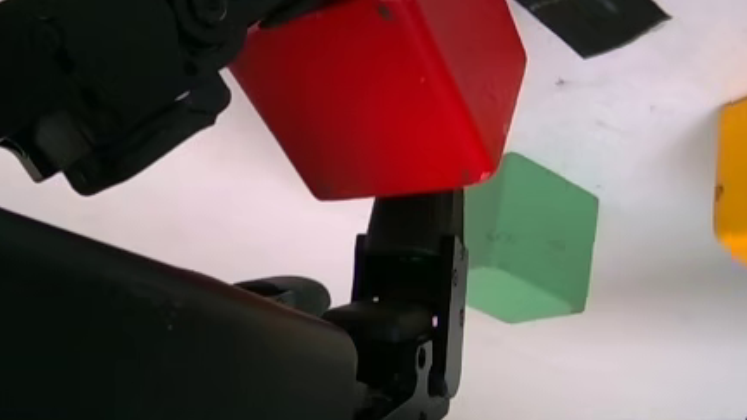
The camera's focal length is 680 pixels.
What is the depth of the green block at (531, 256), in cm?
27.4
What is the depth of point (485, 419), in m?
0.705
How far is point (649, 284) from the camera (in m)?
0.332
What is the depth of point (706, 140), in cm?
22.5
